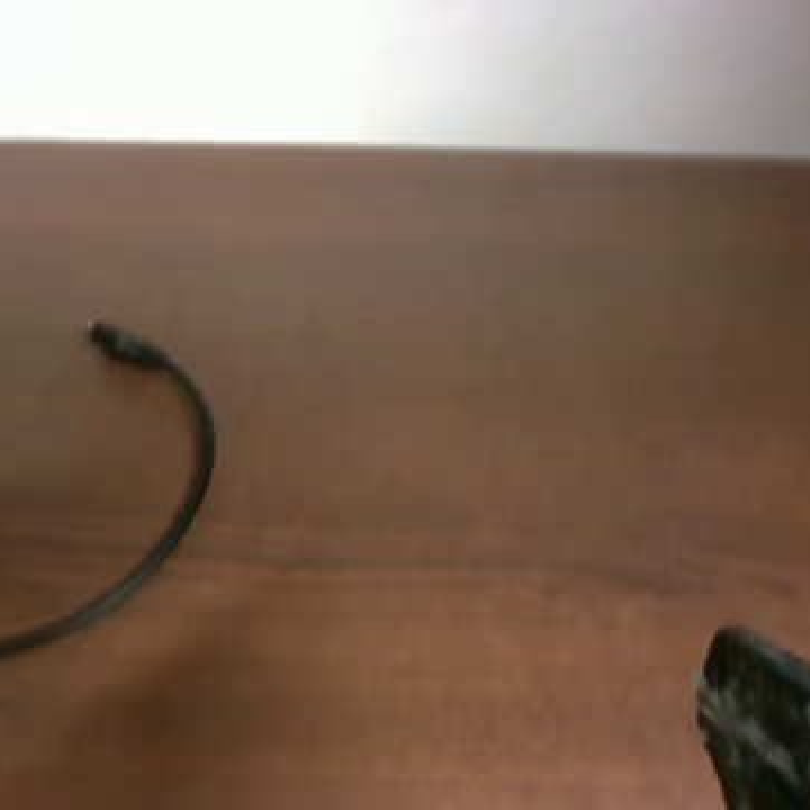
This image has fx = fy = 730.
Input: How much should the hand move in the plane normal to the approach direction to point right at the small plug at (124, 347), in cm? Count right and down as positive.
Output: (-11.8, 5.9)
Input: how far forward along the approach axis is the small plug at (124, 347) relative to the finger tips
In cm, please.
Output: 27.9
